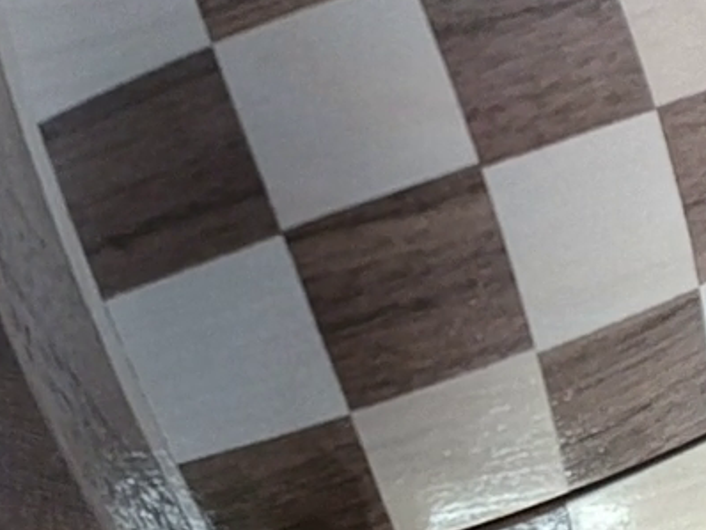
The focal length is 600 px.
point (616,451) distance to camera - 9.3 cm
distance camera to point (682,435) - 9.3 cm
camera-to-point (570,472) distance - 9.4 cm
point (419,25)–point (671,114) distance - 4.2 cm
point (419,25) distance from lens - 8.1 cm
